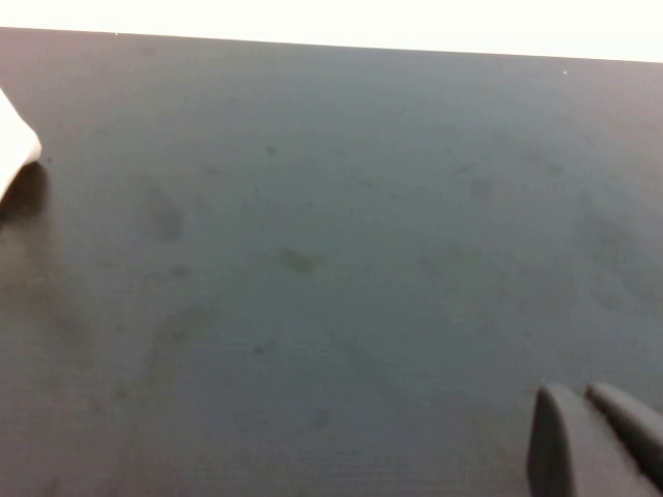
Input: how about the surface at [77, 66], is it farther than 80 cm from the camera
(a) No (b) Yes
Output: a
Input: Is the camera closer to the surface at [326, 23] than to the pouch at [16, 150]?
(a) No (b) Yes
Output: a
